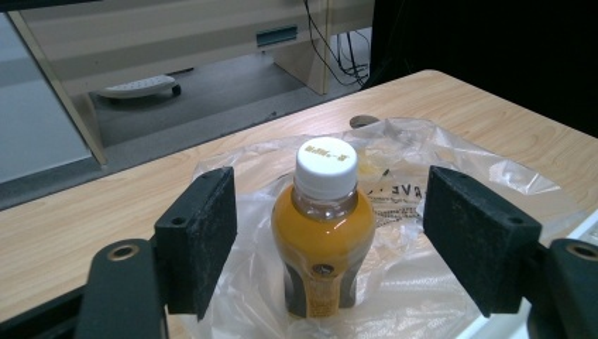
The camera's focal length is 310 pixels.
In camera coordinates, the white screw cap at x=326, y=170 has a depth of 14 cm.
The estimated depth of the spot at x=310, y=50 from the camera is 167 cm.
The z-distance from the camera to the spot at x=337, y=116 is 49 cm.
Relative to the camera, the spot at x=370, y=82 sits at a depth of 149 cm.
